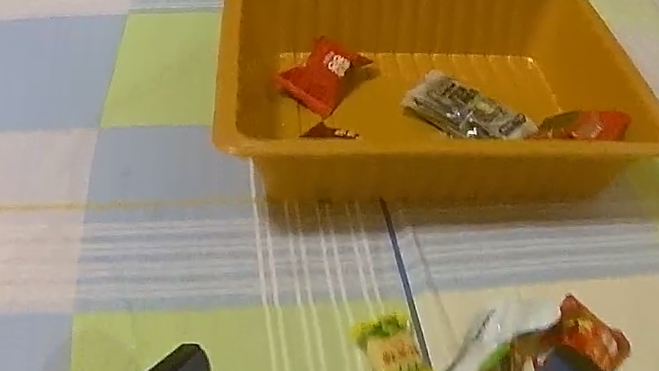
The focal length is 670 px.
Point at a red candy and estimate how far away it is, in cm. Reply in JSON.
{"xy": [323, 71], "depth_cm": 45.5}
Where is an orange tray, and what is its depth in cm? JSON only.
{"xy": [442, 175], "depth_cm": 37.8}
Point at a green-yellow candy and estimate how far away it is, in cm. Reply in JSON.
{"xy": [393, 357], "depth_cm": 31.5}
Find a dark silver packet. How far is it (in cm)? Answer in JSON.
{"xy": [467, 107], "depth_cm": 43.9}
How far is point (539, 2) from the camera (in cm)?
50.8
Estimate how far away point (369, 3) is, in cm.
49.1
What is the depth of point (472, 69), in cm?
51.5
